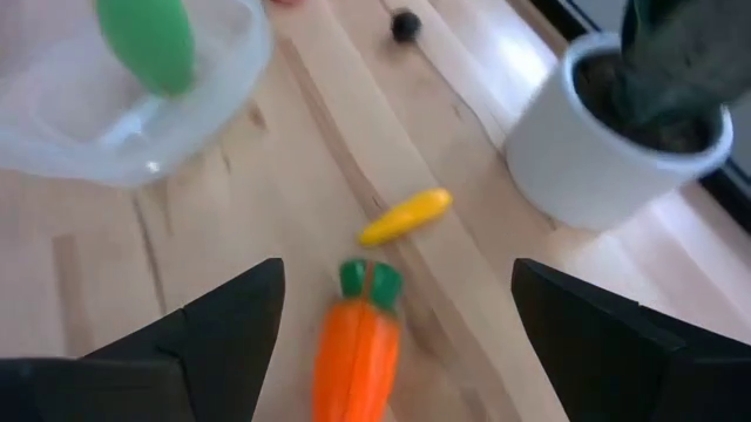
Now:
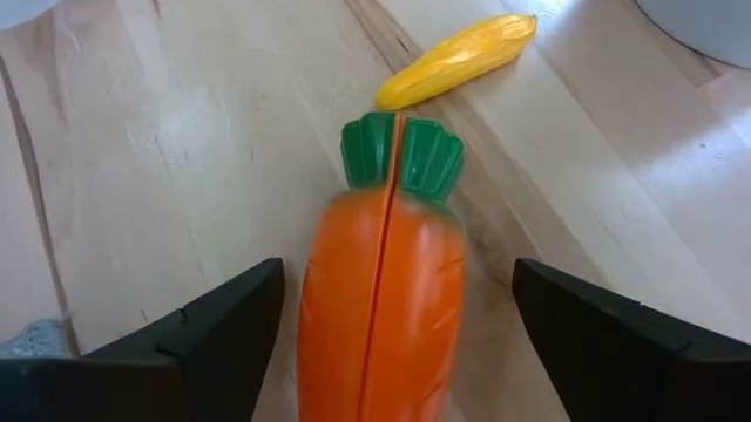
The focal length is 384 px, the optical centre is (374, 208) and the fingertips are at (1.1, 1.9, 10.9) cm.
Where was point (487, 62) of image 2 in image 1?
[423, 220]
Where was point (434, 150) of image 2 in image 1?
[387, 281]
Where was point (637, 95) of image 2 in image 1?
[509, 239]
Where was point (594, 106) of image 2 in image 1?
[484, 245]
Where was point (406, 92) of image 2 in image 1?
[377, 237]
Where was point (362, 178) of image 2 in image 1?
[350, 293]
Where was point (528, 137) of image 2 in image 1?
[444, 264]
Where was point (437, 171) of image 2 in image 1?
[388, 291]
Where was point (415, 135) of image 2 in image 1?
[378, 272]
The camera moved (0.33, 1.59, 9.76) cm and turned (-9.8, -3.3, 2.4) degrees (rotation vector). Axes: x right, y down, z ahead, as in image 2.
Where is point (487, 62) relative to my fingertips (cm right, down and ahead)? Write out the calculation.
Match in image 1: (423, 220)
Lens distortion: small
Without the rotation = (423, 220) rotated by (9.8, 3.3, -2.4) degrees = (445, 151)
Shift in y = 151 - 62 = 89 px
Pixels from centre = 151 - 208 = -57 px
Depth = (focal length * move down - pixels from centre * move ahead) / shift = (384 * 1.59 - (-57) * 9.76) / 89 = (610.56 - (-556.32)) / 89 = 1166.88 / 89 = 13.1 cm
Right of the camera = (x - centre x) * depth / focal length = (487 - 374) * 13.1 / 384 = 3.9 cm
Down from the camera = (y - centre y) * depth / focal length = (62 - 208) * 13.1 / 384 = -5.0 cm
From the fingertips = (right, down, depth) - fingertips = (3.9, -5.0, 13.1) - (1.1, 1.9, 10.9) = (2.8, -6.9, 2.2) cm
Would closing now pinch that exact spot? no
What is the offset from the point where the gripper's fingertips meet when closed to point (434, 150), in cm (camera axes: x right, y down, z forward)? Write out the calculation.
Match in image 1: (387, 281)
Lens distortion: small
Without the rotation = (387, 281) rotated by (9.8, 3.3, -2.4) degrees = (410, 214)
Shift in y = 214 - 150 = 64 px
Pixels from centre = 214 - 208 = 6 px
Depth = (focal length * move down - pixels from centre * move ahead) / shift = (384 * 1.59 - 6 * 9.76) / 64 = (610.56 - 58.56) / 64 = 552 / 64 = 8.6 cm
Right of the camera = (x - centre x) * depth / focal length = (434 - 374) * 8.6 / 384 = 1.3 cm
Down from the camera = (y - centre y) * depth / focal length = (150 - 208) * 8.6 / 384 = -1.3 cm
From the fingertips = (right, down, depth) - fingertips = (1.3, -1.3, 8.6) - (1.1, 1.9, 10.9) = (0.2, -3.2, -2.3) cm
Would closing now pinch that exact spot? no
